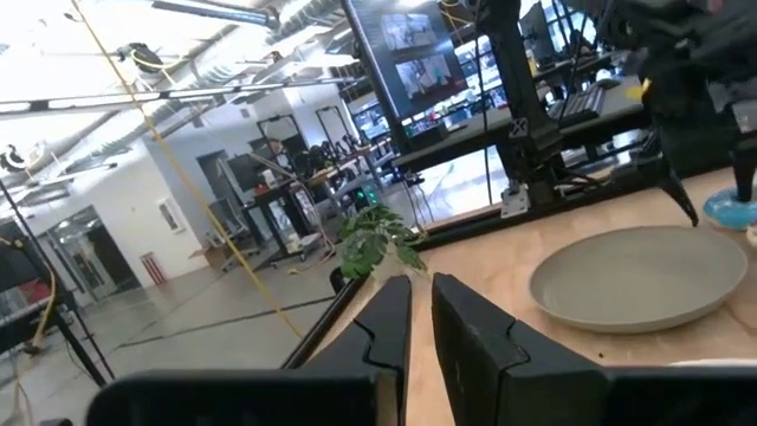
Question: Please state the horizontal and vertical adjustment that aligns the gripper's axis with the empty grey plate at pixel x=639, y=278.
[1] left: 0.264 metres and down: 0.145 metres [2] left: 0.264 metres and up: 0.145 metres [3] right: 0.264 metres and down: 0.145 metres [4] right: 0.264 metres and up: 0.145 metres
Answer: [3]

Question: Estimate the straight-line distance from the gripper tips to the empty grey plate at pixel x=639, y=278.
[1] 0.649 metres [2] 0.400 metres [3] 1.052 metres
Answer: [2]

